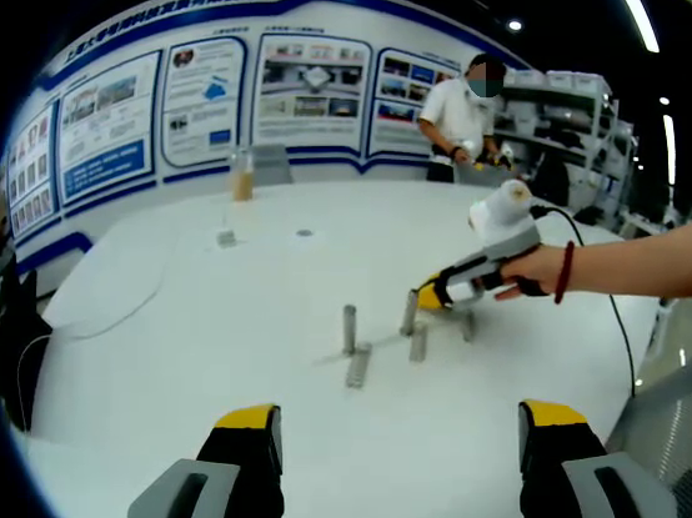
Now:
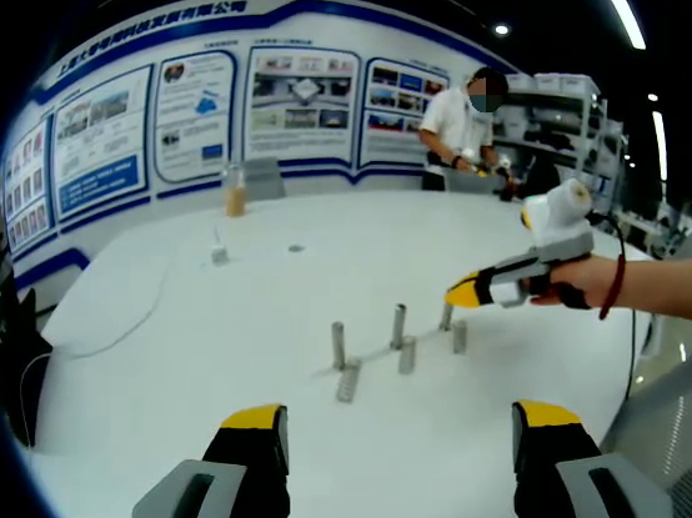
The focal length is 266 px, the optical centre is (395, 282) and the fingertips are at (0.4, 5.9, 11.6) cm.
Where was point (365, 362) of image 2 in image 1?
[375, 348]
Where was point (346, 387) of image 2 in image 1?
[356, 373]
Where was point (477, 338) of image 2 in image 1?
[487, 326]
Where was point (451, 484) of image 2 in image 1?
[457, 477]
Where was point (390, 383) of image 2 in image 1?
[400, 370]
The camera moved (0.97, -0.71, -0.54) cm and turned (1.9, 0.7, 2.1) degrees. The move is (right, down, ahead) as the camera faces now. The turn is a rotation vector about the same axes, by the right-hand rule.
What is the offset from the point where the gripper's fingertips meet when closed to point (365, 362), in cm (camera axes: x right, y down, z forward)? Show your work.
Same point in image 1: (375, 348)
Lens distortion: small
Corrected for the turn = (375, 348) rotated by (-1.9, -0.7, -2.1) degrees = (374, 358)
Shift in x = 374 - 365 = 9 px, too small to triangulate
Depth ~ 28.5 cm
Right of the camera ~ -3.4 cm
Down from the camera ~ 8.9 cm
Offset = (right, down, depth) - fingertips = (-3.4, 8.9, 28.5) - (0.4, 5.9, 11.6) = (-3.8, 3.0, 16.9) cm
Between the fingers? no
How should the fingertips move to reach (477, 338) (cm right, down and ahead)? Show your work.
Same point in image 1: (487, 326)
Lens distortion: small
Corrected for the turn = (487, 326) rotated by (-1.9, -0.7, -2.1) degrees = (486, 332)
Shift in x = 486 - 477 = 9 px, too small to triangulate
Depth ~ 33.6 cm
Right of the camera ~ 10.9 cm
Down from the camera ~ 7.5 cm
Offset = (right, down, depth) - fingertips = (10.9, 7.5, 33.6) - (0.4, 5.9, 11.6) = (10.5, 1.6, 22.0) cm
Between the fingers? no
